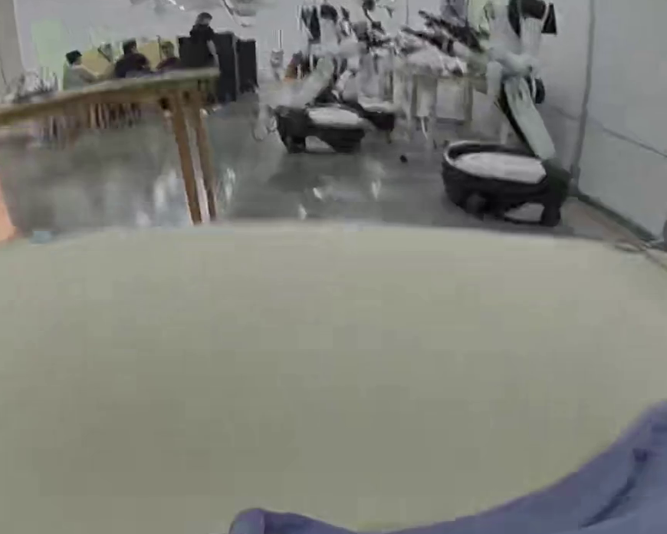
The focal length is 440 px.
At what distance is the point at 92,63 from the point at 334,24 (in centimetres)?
411.8

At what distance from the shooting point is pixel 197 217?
5.281 ft

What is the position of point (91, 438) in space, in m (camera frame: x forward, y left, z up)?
(0.324, 0.213, -0.150)

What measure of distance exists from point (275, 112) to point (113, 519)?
140.56 inches

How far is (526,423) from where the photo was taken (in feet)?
1.269

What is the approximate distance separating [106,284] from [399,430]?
1.551 ft

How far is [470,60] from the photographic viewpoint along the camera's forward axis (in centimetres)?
228.2

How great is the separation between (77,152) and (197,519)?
5367mm

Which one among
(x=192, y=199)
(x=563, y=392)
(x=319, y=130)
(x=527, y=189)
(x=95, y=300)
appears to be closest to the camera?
(x=563, y=392)

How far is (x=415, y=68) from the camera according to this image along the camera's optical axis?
3.599 m

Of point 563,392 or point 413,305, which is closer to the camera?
point 563,392

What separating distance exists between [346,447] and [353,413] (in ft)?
0.139

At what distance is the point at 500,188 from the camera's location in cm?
224.3

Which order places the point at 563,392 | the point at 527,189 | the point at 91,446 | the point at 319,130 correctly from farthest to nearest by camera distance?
the point at 319,130
the point at 527,189
the point at 563,392
the point at 91,446

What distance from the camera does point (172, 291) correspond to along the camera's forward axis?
1.898 ft

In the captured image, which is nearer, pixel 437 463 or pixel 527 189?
pixel 437 463

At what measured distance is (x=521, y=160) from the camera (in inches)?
89.59

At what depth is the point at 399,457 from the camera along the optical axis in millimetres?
341

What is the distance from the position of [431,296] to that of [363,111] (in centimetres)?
415.9

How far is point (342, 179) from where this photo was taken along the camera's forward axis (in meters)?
2.975

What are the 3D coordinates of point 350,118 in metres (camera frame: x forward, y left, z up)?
(3.497, -0.175, 1.212)

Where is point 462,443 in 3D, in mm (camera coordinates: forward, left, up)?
(360, -121, -149)

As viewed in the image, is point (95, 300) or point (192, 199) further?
point (192, 199)
